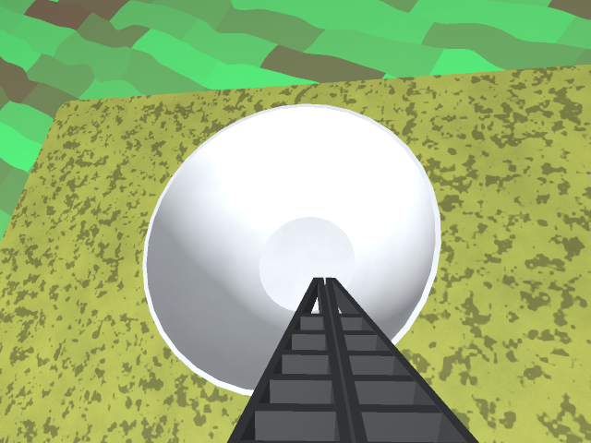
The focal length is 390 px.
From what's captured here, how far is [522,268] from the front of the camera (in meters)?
0.273

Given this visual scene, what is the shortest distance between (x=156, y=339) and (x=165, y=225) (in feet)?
0.344

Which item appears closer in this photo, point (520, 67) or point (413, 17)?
point (520, 67)

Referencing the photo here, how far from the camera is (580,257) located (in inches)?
10.45

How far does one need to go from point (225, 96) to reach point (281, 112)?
14.8 cm

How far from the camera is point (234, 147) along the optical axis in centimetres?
30.6

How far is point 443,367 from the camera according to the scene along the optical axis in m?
0.262

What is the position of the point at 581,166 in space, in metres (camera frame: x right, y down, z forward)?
(0.211, -0.040, 0.288)

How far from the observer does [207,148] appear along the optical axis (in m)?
0.295

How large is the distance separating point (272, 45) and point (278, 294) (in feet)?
0.894

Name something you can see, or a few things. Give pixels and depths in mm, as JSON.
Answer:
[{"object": "bowl", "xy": [284, 233], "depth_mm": 328}]

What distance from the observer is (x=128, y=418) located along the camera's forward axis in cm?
30.8

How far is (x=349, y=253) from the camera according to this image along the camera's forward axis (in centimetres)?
30.6

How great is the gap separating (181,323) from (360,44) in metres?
0.310

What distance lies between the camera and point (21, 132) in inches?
18.97

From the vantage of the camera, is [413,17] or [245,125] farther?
[413,17]

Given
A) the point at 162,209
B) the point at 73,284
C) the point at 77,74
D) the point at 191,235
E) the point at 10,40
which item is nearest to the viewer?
the point at 162,209

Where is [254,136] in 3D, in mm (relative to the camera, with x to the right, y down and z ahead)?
(-32, -67, 304)
